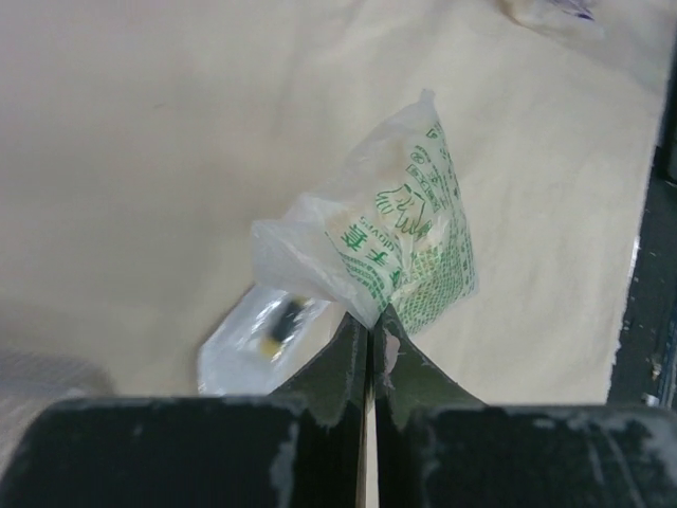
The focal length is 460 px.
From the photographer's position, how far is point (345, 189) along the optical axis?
5.38 inches

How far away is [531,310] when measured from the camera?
0.337 meters

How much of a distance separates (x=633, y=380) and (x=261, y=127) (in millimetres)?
359

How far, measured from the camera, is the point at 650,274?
366 millimetres

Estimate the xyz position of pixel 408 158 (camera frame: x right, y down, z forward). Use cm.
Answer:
(2.3, -3.1, 14.6)

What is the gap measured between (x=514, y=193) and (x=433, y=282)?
0.686ft

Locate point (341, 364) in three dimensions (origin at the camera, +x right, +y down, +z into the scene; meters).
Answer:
(0.001, 0.022, 0.093)

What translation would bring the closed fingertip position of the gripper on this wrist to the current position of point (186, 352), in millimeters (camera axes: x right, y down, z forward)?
(-100, 39, 129)

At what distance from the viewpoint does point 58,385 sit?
0.860 ft

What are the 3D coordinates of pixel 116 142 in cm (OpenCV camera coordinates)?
(-12.3, -6.2, 26.6)

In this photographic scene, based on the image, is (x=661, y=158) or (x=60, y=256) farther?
(x=661, y=158)

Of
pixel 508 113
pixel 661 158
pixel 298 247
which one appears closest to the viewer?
pixel 298 247

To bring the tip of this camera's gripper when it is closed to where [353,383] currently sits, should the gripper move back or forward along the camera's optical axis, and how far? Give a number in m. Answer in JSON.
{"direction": "back", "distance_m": 0.066}

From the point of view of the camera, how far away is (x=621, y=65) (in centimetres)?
35.0

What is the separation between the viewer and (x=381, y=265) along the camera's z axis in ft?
0.437

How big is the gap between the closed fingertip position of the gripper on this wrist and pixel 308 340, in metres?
0.153

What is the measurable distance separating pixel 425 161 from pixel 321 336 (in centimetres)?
17.4

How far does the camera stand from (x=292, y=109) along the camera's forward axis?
28.8cm

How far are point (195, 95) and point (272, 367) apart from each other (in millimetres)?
170

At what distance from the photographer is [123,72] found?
0.265 meters

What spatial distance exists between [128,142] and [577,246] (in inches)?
12.64

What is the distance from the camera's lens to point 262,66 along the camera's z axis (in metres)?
0.283

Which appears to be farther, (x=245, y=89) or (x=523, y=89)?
(x=523, y=89)

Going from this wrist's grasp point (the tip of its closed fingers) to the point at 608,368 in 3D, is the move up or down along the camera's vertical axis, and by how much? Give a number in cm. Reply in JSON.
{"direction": "down", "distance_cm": 7.6}

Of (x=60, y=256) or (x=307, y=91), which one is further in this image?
(x=307, y=91)

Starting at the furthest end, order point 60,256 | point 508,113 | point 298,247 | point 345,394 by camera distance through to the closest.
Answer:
1. point 508,113
2. point 60,256
3. point 298,247
4. point 345,394

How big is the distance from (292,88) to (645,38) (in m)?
0.300
